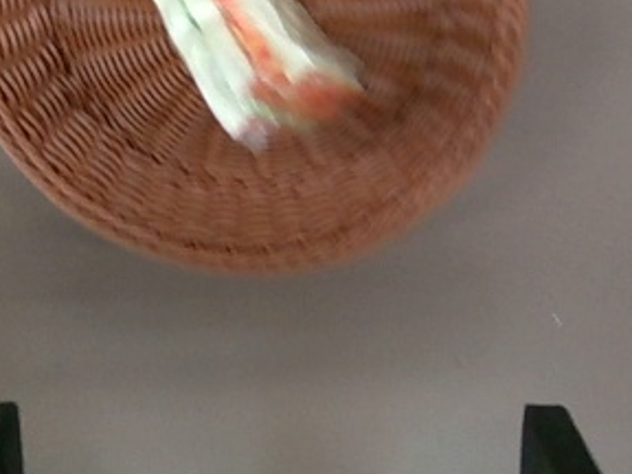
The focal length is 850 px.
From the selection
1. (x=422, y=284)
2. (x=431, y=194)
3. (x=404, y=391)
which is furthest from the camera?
(x=404, y=391)

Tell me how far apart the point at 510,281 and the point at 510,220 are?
0.150 feet

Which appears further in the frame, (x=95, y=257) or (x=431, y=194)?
(x=95, y=257)

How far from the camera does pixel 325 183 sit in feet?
1.657

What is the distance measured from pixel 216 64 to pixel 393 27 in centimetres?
13.1

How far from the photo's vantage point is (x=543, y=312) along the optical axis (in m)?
0.570

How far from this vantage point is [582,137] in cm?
50.6

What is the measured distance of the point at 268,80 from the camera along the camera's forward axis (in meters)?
0.364

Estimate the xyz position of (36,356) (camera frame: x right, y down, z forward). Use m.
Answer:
(-0.193, 0.081, 0.605)

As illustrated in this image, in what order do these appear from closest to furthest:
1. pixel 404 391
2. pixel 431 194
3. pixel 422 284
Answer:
pixel 431 194, pixel 422 284, pixel 404 391

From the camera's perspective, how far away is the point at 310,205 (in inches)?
19.79

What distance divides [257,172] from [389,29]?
117 millimetres

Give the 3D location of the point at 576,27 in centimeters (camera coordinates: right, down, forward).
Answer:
(14.9, -12.0, 47.2)

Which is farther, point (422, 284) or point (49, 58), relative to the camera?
point (422, 284)

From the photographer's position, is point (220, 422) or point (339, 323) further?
point (220, 422)

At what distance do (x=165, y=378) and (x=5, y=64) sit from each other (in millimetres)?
253

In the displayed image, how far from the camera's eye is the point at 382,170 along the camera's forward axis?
49.1 centimetres

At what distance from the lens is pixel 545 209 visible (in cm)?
53.2

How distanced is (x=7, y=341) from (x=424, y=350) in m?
0.286

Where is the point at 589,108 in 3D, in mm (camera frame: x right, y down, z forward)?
(163, -77, 497)

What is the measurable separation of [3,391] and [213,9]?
14.26 inches

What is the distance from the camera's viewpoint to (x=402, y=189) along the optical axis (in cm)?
47.9

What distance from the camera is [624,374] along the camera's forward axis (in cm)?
59.3
